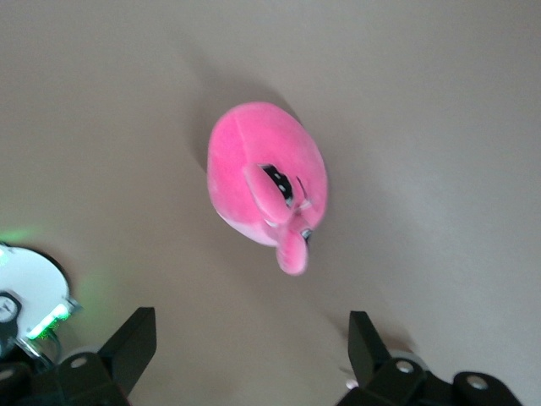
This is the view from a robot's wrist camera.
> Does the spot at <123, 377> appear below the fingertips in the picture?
yes
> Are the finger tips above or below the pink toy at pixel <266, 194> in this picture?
below
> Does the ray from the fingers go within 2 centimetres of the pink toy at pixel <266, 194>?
no
